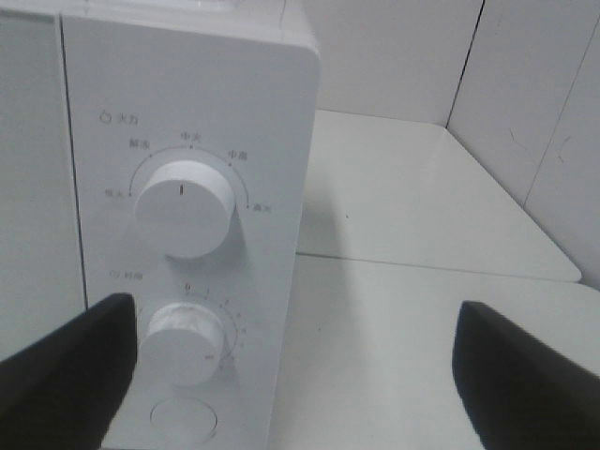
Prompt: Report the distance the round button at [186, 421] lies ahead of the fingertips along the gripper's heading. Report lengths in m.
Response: That'd be 0.098 m.

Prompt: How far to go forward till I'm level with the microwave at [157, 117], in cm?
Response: Close to 8.0 cm.

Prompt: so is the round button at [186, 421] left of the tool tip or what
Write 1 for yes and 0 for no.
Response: 1

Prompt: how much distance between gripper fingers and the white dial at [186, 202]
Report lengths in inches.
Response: About 3.2 in from the white dial at [186, 202].

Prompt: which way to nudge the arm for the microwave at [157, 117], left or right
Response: The answer is left.

